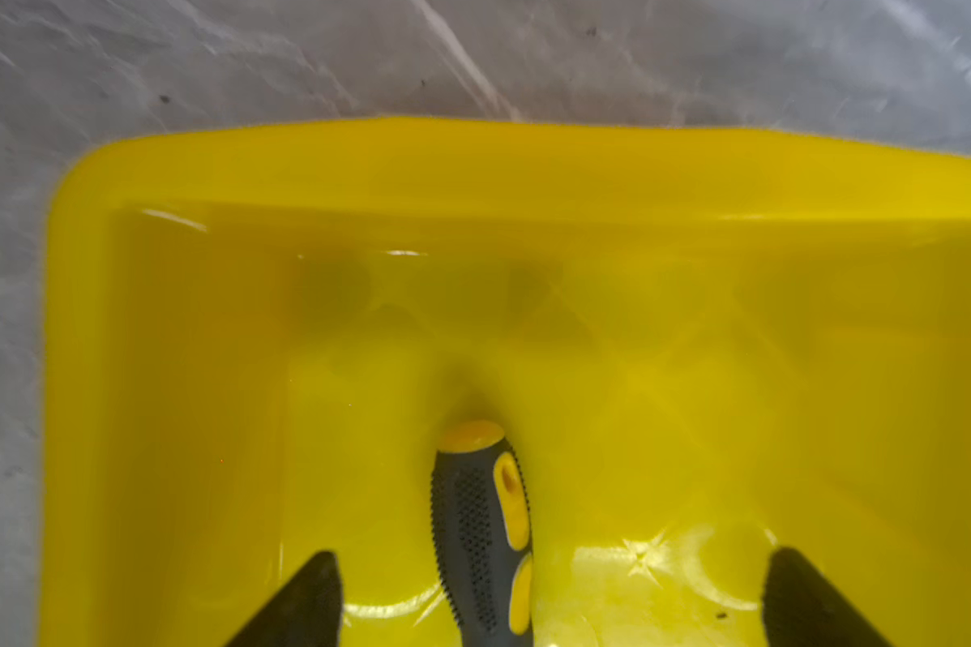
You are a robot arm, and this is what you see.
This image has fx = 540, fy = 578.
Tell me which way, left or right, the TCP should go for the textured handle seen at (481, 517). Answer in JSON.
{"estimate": "left"}

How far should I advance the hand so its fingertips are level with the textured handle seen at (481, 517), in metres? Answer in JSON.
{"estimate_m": 0.035}

